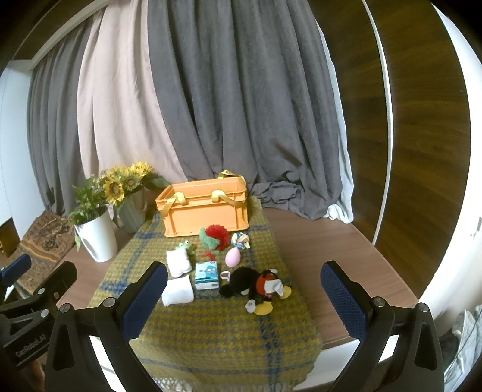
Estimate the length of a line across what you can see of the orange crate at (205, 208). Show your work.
Actual size ≈ 28.9 cm
Edge pixels: (157, 208), (247, 199)
Size in pixels = sqrt((247 - 157)^2 + (208 - 199)^2) = 90 px
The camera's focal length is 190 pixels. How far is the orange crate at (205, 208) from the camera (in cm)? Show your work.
Depth = focal length * actual size / size in pixels = 190 * 28.9 / 90 = 61.0 cm
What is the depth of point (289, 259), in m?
0.47
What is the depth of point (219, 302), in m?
0.35
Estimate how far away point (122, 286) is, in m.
0.38
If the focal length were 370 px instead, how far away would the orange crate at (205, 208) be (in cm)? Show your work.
Depth = focal length * actual size / size in pixels = 370 * 28.9 / 90 = 118.8 cm
